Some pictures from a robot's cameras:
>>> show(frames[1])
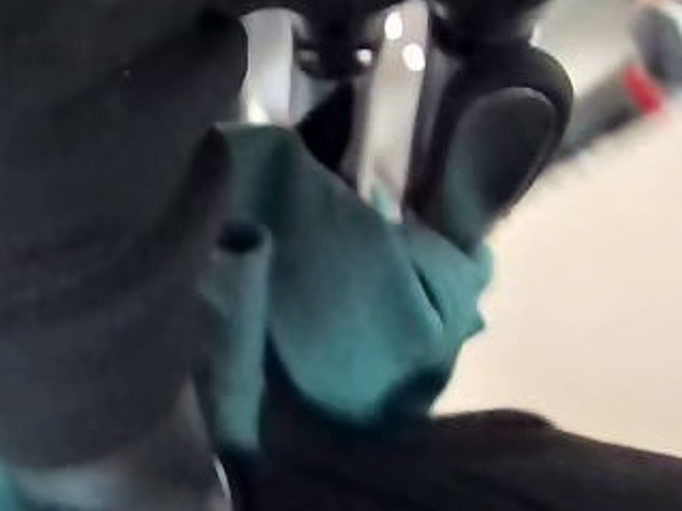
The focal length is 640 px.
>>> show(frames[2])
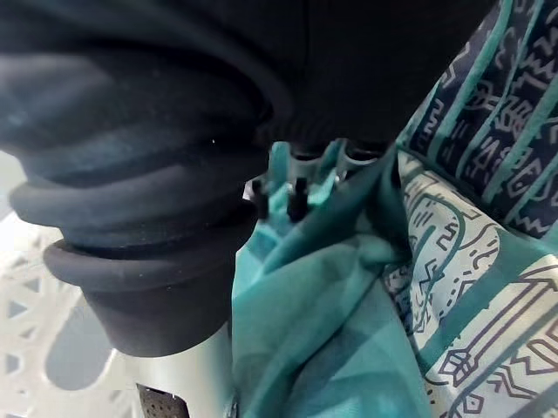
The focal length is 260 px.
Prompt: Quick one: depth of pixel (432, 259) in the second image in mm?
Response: around 106 millimetres

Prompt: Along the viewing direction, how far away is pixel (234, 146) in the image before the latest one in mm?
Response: around 95 millimetres

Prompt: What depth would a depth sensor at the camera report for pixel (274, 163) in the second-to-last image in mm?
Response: around 96 millimetres

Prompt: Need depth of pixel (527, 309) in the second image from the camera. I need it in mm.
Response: around 85 millimetres

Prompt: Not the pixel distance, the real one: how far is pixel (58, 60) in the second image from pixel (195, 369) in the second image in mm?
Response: around 78 millimetres

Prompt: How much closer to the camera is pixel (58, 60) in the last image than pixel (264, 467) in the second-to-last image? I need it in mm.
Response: 52 millimetres

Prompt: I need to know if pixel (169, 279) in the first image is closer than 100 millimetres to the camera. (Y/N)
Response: Y

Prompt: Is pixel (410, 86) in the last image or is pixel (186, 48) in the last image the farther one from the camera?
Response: pixel (410, 86) in the last image

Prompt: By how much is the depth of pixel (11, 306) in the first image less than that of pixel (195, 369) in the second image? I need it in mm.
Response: 23 millimetres

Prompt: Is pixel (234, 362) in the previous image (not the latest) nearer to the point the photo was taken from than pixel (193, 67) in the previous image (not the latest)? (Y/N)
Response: N

